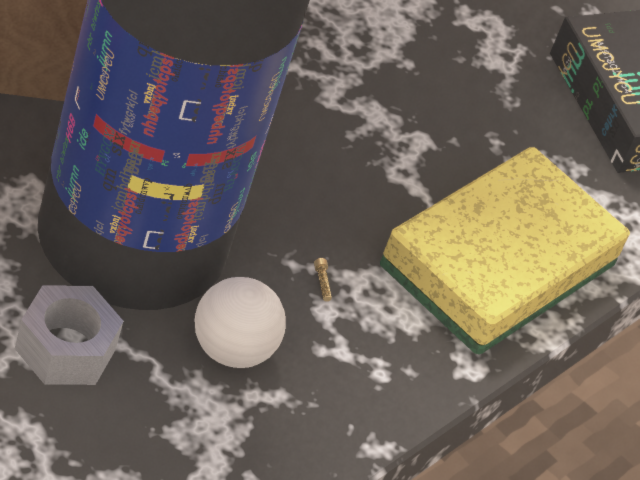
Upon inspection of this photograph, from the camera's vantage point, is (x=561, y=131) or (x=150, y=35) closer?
(x=150, y=35)

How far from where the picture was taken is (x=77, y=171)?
1.059m

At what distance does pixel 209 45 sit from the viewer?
0.982 metres

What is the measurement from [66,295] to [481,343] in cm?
19.2

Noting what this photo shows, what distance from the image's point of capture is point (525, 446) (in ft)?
6.634

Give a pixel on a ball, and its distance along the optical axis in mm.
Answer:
[240, 322], 1064 mm

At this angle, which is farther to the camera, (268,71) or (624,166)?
(624,166)

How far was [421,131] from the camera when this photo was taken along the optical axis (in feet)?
4.002

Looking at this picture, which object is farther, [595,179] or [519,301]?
[595,179]

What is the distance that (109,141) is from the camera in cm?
103.3

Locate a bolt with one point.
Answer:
(323, 277)

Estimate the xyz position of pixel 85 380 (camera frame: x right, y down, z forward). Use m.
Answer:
(-0.101, 0.060, 1.064)

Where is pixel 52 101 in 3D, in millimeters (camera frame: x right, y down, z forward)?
(-127, -66, 1174)

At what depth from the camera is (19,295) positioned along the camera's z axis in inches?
42.95

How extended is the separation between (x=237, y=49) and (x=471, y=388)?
219 mm

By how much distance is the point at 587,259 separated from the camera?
1.154 m

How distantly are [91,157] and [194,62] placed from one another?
0.083m

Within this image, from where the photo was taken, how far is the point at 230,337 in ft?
3.497

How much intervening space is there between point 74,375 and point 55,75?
0.170m
